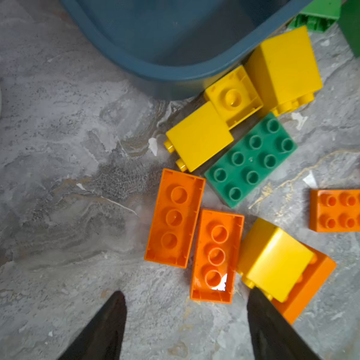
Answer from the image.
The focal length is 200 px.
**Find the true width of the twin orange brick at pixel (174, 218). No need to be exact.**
3 centimetres

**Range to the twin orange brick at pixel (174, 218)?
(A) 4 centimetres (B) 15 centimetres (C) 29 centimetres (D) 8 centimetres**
B

